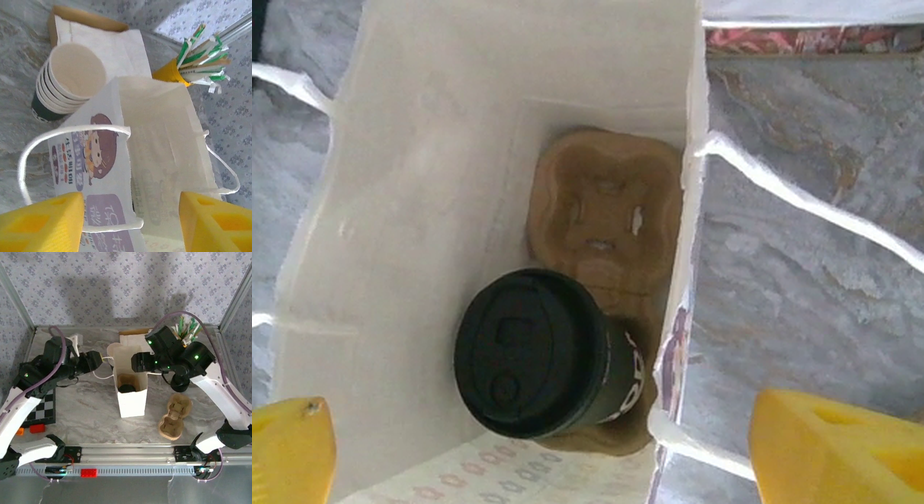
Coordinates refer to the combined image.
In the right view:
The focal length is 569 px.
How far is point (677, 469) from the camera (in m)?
0.391
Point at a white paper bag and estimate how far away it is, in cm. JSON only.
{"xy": [446, 76], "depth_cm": 25.9}
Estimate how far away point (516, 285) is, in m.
0.300
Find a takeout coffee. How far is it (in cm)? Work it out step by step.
Position in the image: (539, 355)
Opposite edges: (525, 269), (565, 431)
Size in the image = √((565 − 525)² + (431 − 269)²) = 167 px
Actual size ≈ 8.3 cm
Distance from the camera = focal length × actual size / size in the image = 569 × 8.3 / 167 = 28.3 cm
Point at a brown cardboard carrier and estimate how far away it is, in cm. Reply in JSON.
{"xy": [608, 199], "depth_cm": 42.7}
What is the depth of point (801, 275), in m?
0.392
